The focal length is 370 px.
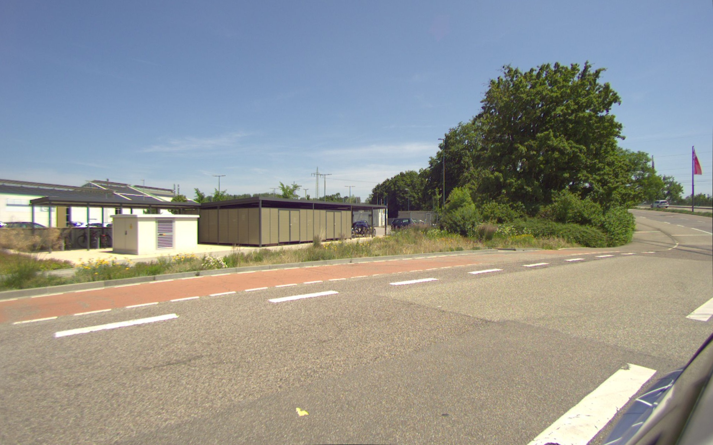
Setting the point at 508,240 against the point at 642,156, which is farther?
the point at 642,156

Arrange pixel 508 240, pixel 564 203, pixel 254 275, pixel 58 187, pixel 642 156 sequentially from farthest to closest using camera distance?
pixel 58 187 > pixel 642 156 > pixel 564 203 > pixel 508 240 > pixel 254 275

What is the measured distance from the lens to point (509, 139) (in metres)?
28.9

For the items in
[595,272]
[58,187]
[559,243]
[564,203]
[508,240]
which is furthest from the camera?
[58,187]

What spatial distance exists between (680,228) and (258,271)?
166 ft

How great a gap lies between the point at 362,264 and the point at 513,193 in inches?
776

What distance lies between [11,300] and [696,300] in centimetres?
1275

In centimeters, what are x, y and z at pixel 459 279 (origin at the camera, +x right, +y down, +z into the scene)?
(267, 144, 910)

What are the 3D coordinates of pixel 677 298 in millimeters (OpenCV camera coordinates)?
(6344, 1513, 7186)

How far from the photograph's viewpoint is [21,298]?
6.99 metres

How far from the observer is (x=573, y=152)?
25.8m

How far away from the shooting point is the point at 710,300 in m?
7.13

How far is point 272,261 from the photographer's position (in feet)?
37.2

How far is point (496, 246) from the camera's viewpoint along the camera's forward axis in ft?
66.0

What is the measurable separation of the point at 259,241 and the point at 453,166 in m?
36.1

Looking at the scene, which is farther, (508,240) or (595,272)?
(508,240)

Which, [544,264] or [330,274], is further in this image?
[544,264]

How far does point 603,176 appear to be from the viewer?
26326 mm

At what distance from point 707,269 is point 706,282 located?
392 centimetres

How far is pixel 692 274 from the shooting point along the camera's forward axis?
10.6 meters

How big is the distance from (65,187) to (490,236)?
91.8 meters

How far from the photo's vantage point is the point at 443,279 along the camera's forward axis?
29.4ft

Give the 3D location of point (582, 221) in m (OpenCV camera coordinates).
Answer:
(15.68, 0.23, 25.06)
